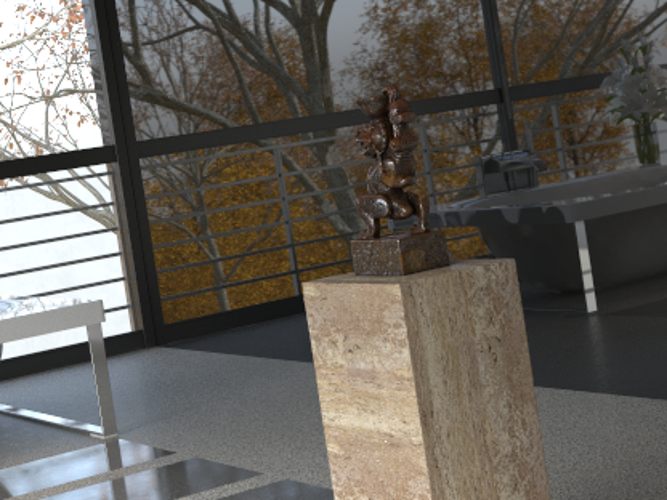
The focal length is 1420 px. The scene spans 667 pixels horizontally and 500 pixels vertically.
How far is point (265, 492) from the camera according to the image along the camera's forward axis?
4117 mm

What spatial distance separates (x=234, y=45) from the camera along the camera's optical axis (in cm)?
634

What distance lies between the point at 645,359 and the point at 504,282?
198 cm

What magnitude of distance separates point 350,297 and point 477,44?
7.92 ft

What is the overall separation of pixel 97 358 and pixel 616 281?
1.84 metres

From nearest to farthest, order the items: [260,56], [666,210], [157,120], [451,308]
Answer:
[451,308] → [666,210] → [260,56] → [157,120]

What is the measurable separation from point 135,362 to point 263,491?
116 inches

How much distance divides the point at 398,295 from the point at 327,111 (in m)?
3.21

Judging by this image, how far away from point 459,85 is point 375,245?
7.82 ft

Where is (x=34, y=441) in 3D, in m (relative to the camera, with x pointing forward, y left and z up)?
(5.31, 1.12, -0.72)

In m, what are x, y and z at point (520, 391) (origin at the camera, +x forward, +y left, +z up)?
(2.87, -0.36, -0.28)

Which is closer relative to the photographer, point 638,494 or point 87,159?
point 638,494

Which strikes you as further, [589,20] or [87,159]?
[87,159]

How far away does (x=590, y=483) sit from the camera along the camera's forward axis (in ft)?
12.5

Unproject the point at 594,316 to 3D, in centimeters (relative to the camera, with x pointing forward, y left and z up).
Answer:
(485, -85, -21)

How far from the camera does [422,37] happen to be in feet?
17.4

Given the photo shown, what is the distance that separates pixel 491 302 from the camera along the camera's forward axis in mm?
2836

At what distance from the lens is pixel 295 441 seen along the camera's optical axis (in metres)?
4.74

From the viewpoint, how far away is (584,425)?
4458mm

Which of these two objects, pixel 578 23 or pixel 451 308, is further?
pixel 578 23

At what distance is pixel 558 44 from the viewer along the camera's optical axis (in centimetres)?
475

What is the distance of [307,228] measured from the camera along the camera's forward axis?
6.12 metres

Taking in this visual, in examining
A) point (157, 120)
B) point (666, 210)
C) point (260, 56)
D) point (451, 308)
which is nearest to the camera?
point (451, 308)
